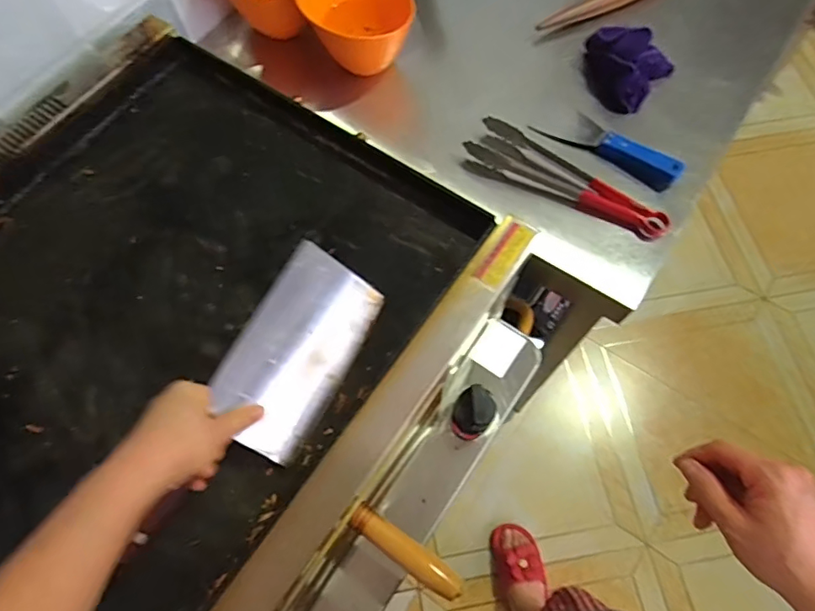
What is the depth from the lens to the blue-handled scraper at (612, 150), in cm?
73.6
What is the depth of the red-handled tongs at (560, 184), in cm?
73.2
